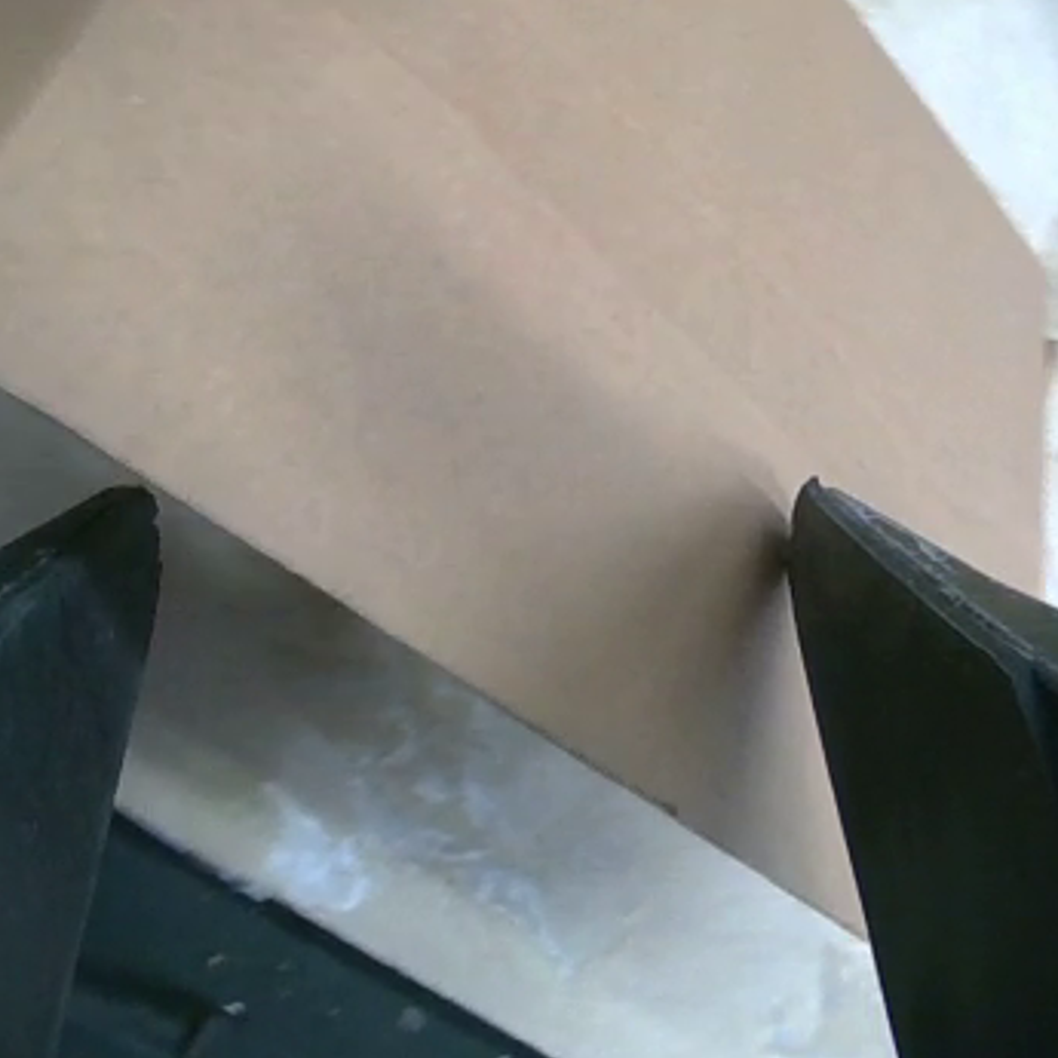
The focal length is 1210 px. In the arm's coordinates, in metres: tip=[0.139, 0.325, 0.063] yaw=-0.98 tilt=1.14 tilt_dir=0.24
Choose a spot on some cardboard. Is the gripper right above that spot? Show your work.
Cardboard: pixel (440, 185)
Spot straight below the gripper: (470, 516)
Offset right in the picture: about -0.023 m
Offset up in the picture: about 0.032 m
Picture right, in the arm's axes = (cos(yaw), sin(yaw)) = (cos(-0.98), sin(-0.98)) = (0.557, -0.830)
Picture up, in the arm's axes = (-sin(yaw), cos(yaw)) = (0.830, 0.557)
Move = offset right * picture right + offset up * picture up = -0.023 * (0.557, -0.830) + 0.032 * (0.830, 0.557) = (0.014, 0.037) m
New position = tip + move = (0.139, 0.325) + (0.014, 0.037) = (0.153, 0.362) m
Distance to move = sqrt(0.014^2 + 0.037^2) = 0.040 m
Lined up (within 0.02 m)? 0.040 >= 0.02, so no
